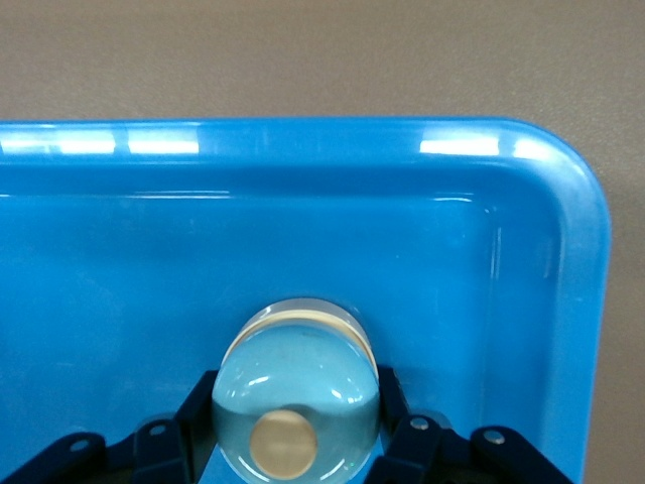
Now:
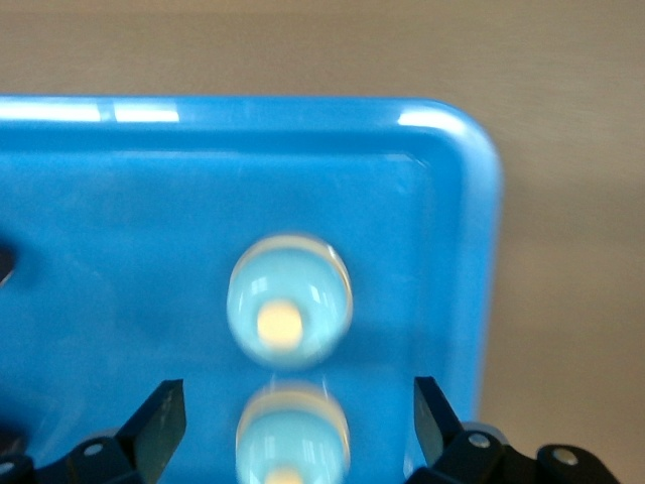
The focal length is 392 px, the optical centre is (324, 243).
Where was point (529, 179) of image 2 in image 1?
[633, 223]
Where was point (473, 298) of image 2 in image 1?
[569, 399]
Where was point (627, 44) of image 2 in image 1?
out of view
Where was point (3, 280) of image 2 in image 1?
out of view
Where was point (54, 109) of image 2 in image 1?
out of view
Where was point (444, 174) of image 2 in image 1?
[518, 220]
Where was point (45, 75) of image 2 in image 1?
out of view
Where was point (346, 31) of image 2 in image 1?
[377, 33]
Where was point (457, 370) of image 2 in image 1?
out of view
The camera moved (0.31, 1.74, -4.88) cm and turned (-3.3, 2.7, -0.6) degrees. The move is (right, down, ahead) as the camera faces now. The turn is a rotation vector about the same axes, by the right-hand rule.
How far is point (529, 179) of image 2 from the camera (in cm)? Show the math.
Match in image 1: (633, 223)
Lens distortion: small
Without the rotation = (633, 223) rotated by (3.3, -2.7, 0.6) degrees = (606, 204)
Shift in x = 606 - 529 = 77 px
Pixels from centre = 606 - 324 = 282 px
Depth = (focal length * move right - pixels from centre * move ahead) / shift = (392 * 0.31 - 282 * (-4.88)) / 77 = (121.52 - (-1376.16)) / 77 = 1497.68 / 77 = 19.5 cm
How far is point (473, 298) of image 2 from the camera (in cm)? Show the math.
Match in image 1: (569, 399)
Lens distortion: small
Without the rotation = (569, 399) rotated by (3.3, -2.7, 0.6) degrees = (538, 372)
Shift in y = 372 - 298 = 74 px
Pixels from centre = 372 - 243 = 129 px
Depth = (focal length * move down - pixels from centre * move ahead) / shift = (392 * 1.74 - 129 * (-4.88)) / 74 = (682.08 - (-629.52)) / 74 = 1311.6 / 74 = 17.7 cm
